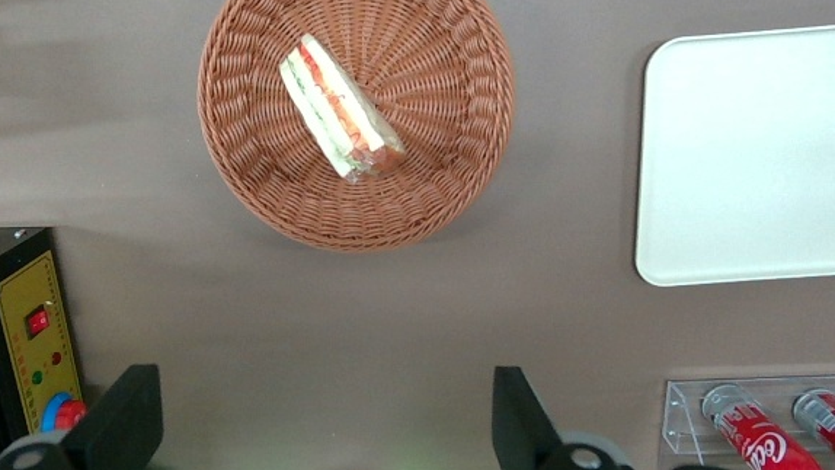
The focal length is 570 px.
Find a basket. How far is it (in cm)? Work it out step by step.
Position in the image: (442, 57)
Edges: (198, 92), (512, 92)
Size in the image = 512 - 198 = 314 px
True size ≈ 29.1 cm
Distance = focal length * true size / size in the image = 570 * 29.1 / 314 = 52.8 cm
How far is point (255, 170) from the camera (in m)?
0.57
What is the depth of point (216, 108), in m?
0.54
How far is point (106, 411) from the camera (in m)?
0.12
